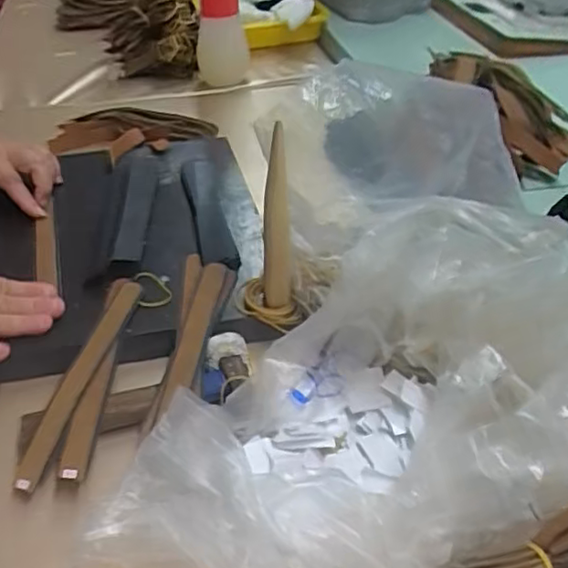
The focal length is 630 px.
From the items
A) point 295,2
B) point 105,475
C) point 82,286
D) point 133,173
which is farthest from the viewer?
point 295,2

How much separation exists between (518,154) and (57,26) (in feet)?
2.51

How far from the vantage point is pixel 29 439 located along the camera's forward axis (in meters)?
0.41

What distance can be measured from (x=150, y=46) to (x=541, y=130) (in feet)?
1.58

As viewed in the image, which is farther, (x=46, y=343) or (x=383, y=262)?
(x=46, y=343)

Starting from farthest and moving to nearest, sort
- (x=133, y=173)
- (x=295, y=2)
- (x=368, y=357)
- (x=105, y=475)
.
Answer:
(x=295, y=2), (x=133, y=173), (x=368, y=357), (x=105, y=475)

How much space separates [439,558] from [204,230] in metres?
0.32

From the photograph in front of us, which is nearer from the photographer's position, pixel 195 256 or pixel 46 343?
pixel 46 343

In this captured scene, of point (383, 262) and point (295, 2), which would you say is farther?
point (295, 2)

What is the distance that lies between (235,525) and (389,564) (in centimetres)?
8.2

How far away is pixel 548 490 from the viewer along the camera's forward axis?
332 mm

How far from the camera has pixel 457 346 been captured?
39.6cm

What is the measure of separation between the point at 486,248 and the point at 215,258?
209 mm

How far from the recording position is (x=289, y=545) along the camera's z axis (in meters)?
0.32

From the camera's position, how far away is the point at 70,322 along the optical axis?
0.47 m

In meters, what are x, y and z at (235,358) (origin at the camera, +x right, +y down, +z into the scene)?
(-0.035, 0.053, 0.448)

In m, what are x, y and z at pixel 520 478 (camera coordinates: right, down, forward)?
(0.123, 0.101, 0.332)

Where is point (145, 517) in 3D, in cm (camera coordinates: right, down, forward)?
(-7.2, 12.2, 32.2)

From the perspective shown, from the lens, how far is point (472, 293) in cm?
39.0

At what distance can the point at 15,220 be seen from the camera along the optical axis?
22.08 inches

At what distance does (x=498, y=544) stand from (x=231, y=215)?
35.4cm

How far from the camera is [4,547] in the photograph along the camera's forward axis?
1.190ft

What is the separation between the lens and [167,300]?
0.49 meters
